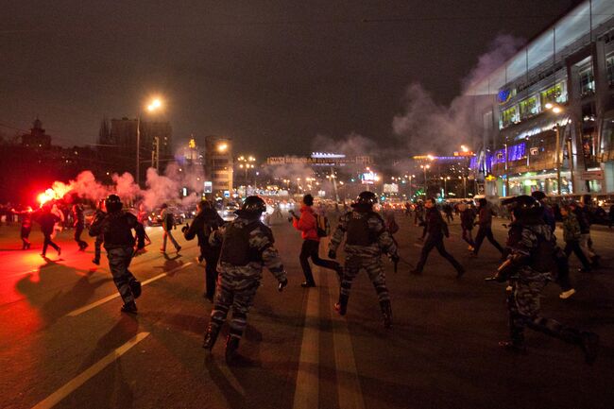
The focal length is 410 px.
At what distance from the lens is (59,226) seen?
2559 centimetres

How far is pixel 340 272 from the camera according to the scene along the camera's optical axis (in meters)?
7.96

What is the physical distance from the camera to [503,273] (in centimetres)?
453

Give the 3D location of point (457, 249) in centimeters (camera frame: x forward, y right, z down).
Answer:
(1459, 537, 162)

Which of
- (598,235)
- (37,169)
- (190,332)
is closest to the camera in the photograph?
(190,332)

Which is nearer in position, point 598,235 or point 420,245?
point 420,245

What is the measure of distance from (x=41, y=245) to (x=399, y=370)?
690 inches

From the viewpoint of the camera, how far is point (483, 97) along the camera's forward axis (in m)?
67.0

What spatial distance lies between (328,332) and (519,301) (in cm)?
226

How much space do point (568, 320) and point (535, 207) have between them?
2290 millimetres

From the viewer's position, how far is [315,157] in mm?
51000

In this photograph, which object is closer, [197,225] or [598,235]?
[197,225]

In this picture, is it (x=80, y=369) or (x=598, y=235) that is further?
(x=598, y=235)

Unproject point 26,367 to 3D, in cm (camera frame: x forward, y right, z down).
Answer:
(408, -280, 163)

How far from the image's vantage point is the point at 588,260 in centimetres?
945

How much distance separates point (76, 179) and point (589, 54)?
48745 millimetres

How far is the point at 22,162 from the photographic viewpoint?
3403 cm

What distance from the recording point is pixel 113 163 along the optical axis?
178 ft

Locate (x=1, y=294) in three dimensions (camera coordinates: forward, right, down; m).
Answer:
(7.53, -5.62, 1.65)

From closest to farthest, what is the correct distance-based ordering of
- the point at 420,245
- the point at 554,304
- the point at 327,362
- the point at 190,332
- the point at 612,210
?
the point at 327,362 < the point at 190,332 < the point at 554,304 < the point at 420,245 < the point at 612,210

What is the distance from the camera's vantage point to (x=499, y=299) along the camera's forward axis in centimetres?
696

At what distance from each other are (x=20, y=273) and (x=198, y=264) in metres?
4.16

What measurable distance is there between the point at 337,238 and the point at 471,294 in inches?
124
